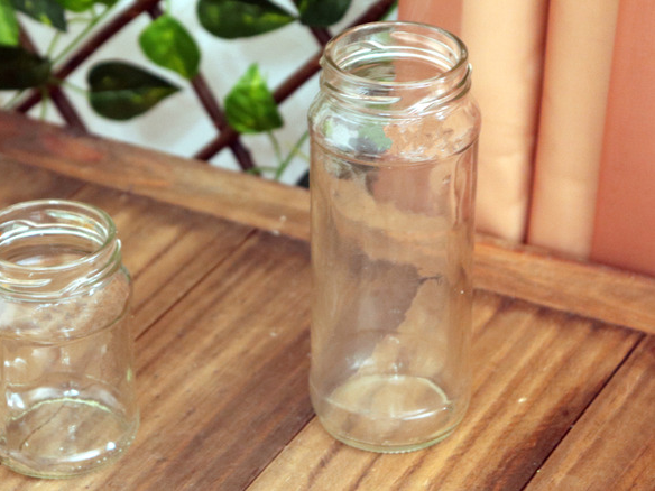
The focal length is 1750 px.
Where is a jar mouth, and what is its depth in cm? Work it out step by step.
Pixel: (397, 48)
Endpoints: (324, 49), (467, 52)
Apparent size = √((467 − 324)² + (52 − 49)²) = 143 px
Physical size ≈ 5.5 cm
Depth = focal length × physical size / apparent size = 1750 × 5.5 / 143 = 67.3 cm
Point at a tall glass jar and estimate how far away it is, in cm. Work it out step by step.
Pixel: (393, 234)
Endpoints: (389, 450), (396, 22)
Apparent size = √((396 − 389)² + (450 − 22)²) = 428 px
Physical size ≈ 17.2 cm
Depth = focal length × physical size / apparent size = 1750 × 17.2 / 428 = 70.3 cm
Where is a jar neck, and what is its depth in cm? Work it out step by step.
Pixel: (395, 68)
Endpoints: (322, 67), (469, 68)
Apparent size = √((469 − 322)² + (68 − 67)²) = 147 px
Physical size ≈ 5.6 cm
Depth = focal length × physical size / apparent size = 1750 × 5.6 / 147 = 66.7 cm
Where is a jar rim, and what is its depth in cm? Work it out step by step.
Pixel: (409, 28)
Endpoints: (324, 52), (468, 54)
Apparent size = √((468 − 324)² + (54 − 52)²) = 144 px
Physical size ≈ 5.4 cm
Depth = focal length × physical size / apparent size = 1750 × 5.4 / 144 = 65.6 cm
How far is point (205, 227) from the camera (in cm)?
83.0
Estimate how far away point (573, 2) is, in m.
0.740
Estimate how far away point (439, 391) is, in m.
0.716
